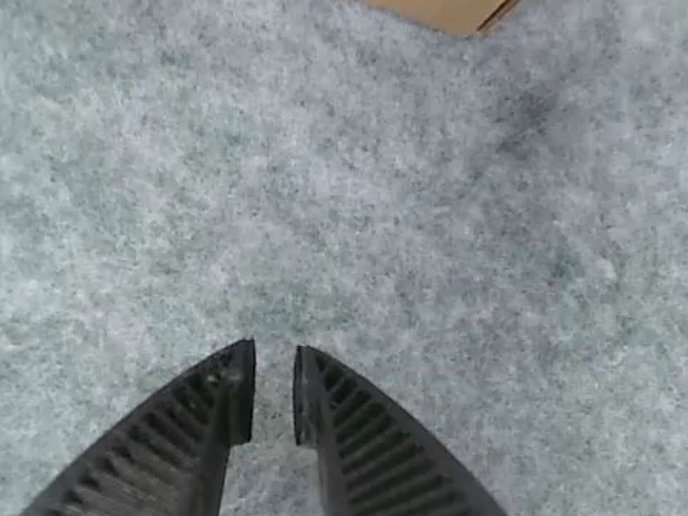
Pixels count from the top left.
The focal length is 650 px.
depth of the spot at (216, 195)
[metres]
0.201 metres or so.

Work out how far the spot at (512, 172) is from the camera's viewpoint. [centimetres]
Roughly 22.6 centimetres.

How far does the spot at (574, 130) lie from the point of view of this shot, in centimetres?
Roughly 23.2 centimetres.

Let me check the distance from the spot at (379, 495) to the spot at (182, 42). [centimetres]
It comes to 15.7 centimetres.

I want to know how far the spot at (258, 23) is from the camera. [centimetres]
About 20.7 centimetres.

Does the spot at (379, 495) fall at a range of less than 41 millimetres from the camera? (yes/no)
no

